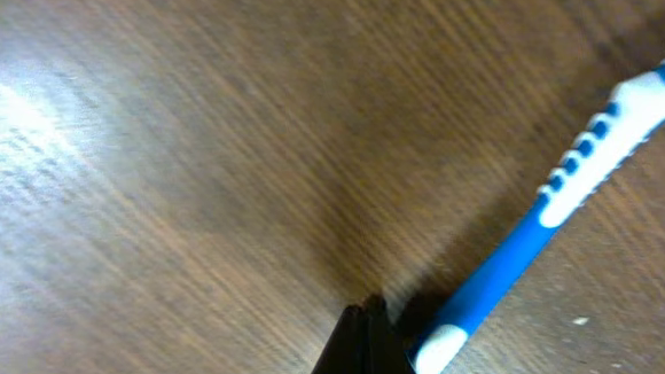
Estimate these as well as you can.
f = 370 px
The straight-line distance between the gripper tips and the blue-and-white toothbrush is 82 millimetres.
